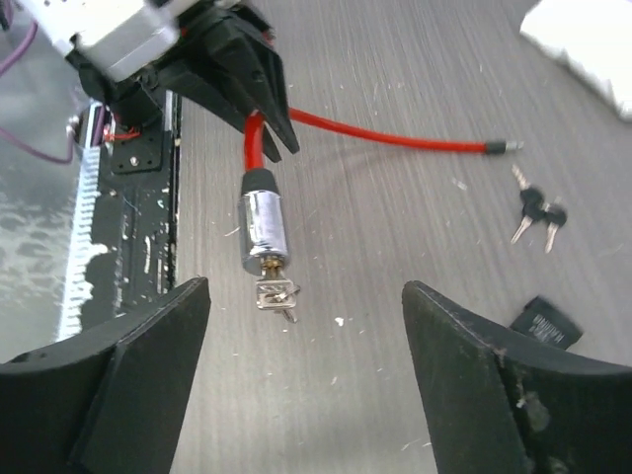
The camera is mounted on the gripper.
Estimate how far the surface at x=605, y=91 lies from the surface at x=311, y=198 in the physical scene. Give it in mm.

444

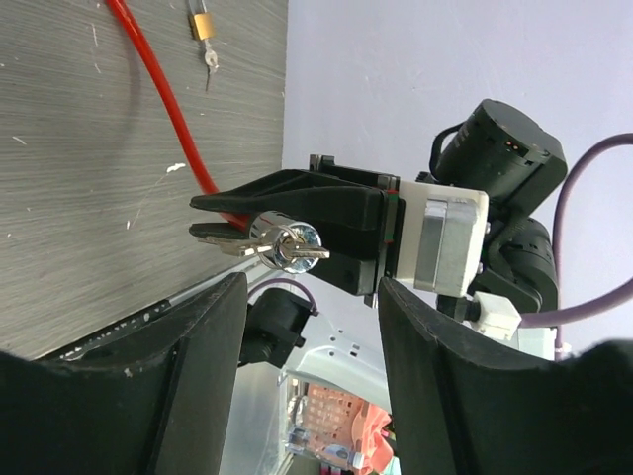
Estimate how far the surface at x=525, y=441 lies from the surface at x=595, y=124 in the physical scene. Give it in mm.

688

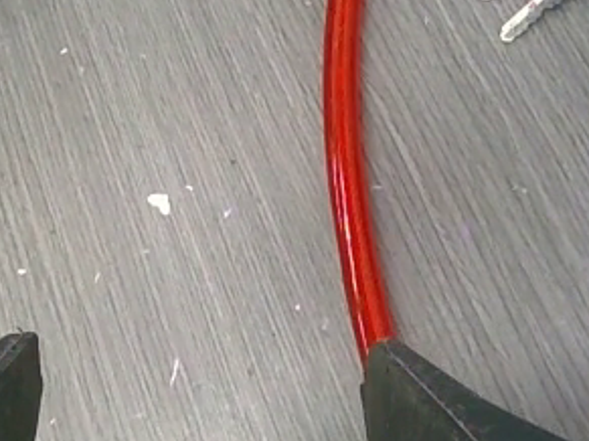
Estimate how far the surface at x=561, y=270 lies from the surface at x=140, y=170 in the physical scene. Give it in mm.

157

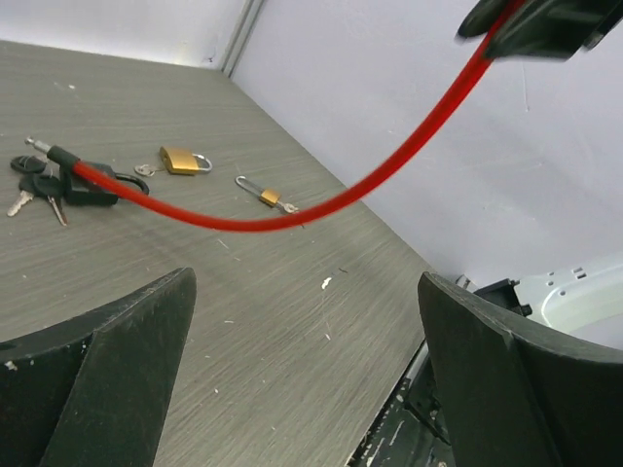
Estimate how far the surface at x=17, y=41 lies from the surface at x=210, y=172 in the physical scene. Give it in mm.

337

